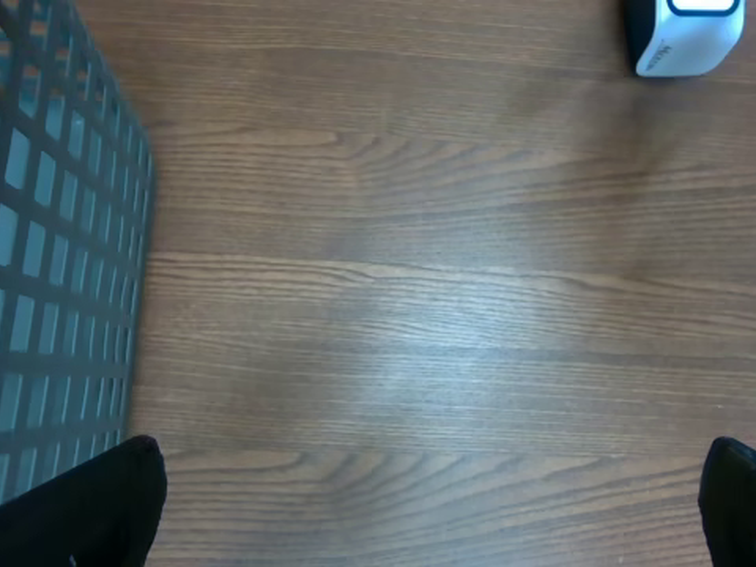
What distance is the grey basket at [35, 159] from the camera at? Round it. Say it as you would aloud.
Twenty-five centimetres
Is the grey basket at [35, 159] leftwards compared to the claw? True or false?
True
Would the jaws have to travel up or down in the wrist-cam image to be aimed directly at the grey basket at [35, 159]?
Up
